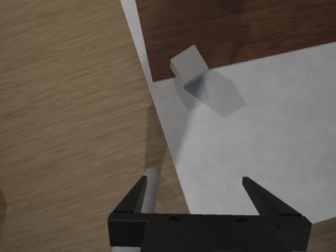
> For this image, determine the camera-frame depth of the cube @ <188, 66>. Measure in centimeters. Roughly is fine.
Maybe 25 cm.
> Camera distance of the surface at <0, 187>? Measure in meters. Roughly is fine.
That's 1.02 m.
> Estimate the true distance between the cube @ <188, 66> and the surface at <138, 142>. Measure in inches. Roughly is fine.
roughly 31 in
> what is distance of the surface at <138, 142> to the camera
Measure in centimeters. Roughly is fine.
It's 100 cm away.
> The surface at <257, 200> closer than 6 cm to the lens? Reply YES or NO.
NO.
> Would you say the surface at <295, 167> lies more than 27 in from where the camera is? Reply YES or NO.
NO.
